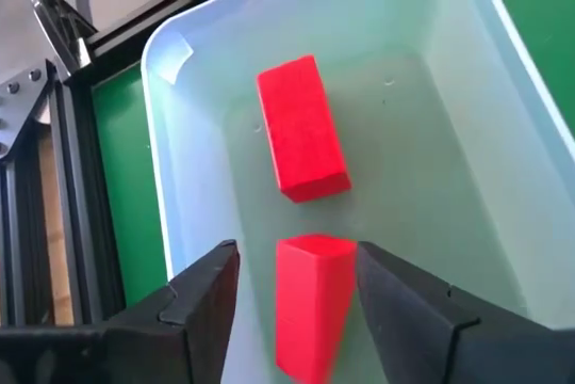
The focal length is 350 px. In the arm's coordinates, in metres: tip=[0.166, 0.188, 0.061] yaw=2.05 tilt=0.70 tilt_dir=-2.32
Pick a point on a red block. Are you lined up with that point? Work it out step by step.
Red block: pixel (315, 293)
Where the gripper would land if it went straight down: (313, 266)
Offset right in the picture ≈ 0.000 m
Offset up in the picture ≈ -0.011 m
Picture right, in the arm's axes = (cos(yaw), sin(yaw)) = (cos(2.05), sin(2.05)) = (-0.461, 0.887)
Picture up, in the arm's axes = (-sin(yaw), cos(yaw)) = (-0.887, -0.461)
Move = offset right · picture right + offset up · picture up = 0.000 · (-0.461, 0.887) + (-0.011) · (-0.887, -0.461) = (0.010, 0.005) m
Target = tip + move = (0.166, 0.188) + (0.010, 0.005) = (0.176, 0.193) m
Distance to move = √(0.010² + 0.005²) = 0.011 m
Lined up (within 0.02 m)? 0.011 < 0.02, so yes
